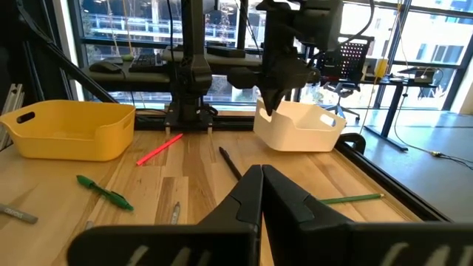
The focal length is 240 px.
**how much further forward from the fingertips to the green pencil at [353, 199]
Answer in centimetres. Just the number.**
24.6

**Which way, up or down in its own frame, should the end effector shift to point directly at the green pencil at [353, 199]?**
down

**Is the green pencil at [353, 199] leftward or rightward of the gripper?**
right

